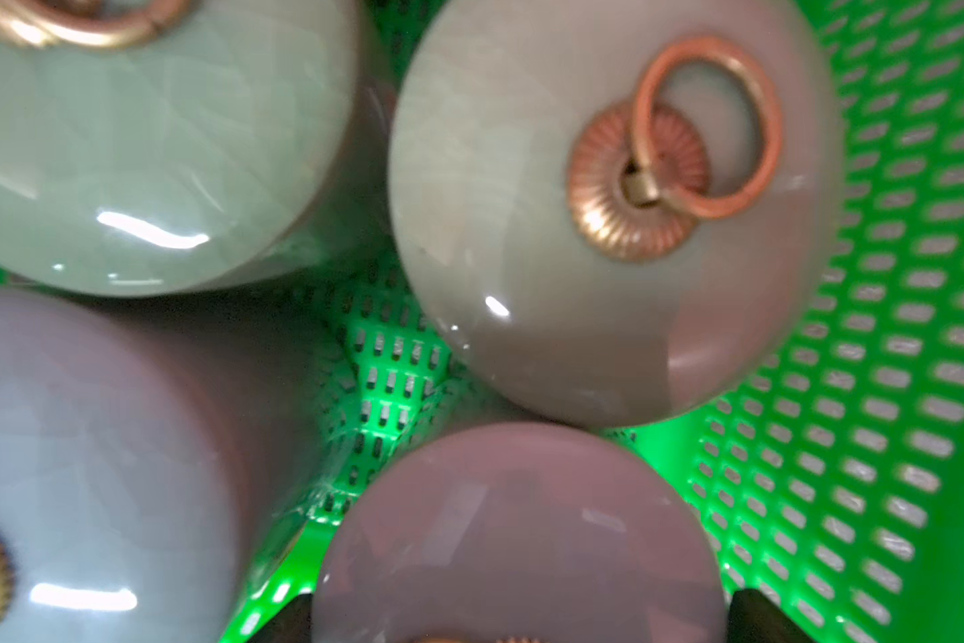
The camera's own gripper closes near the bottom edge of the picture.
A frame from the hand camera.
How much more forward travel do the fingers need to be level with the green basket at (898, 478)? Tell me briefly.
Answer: About 17 mm along the axis.
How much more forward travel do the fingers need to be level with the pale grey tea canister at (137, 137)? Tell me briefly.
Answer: About 15 mm along the axis.
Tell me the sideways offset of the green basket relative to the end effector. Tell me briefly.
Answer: From here, 83 mm to the right.
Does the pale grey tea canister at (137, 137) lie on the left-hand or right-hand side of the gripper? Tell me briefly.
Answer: Left.
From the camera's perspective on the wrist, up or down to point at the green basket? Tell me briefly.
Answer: Needs to go up.
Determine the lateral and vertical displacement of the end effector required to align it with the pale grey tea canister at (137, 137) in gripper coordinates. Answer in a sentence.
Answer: You'd move 61 mm to the left and 86 mm up.
